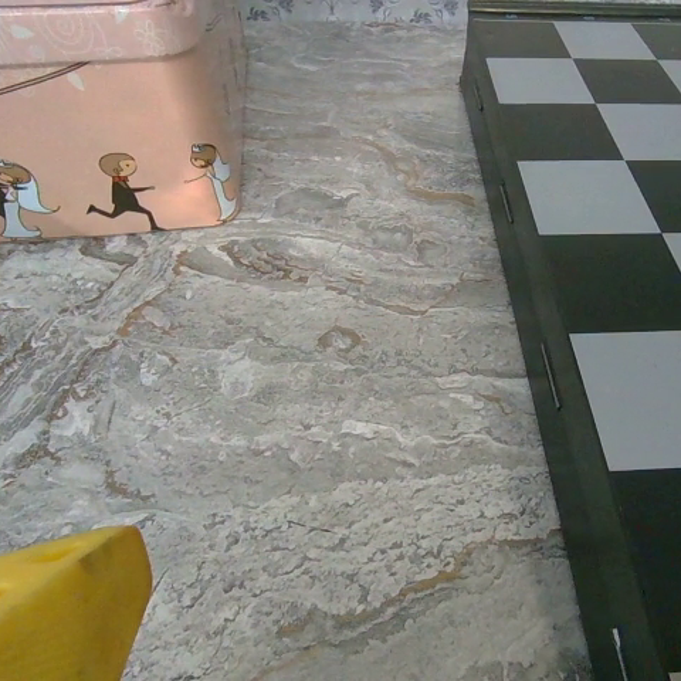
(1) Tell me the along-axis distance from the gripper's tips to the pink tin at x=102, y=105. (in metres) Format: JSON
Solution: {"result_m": 0.13}
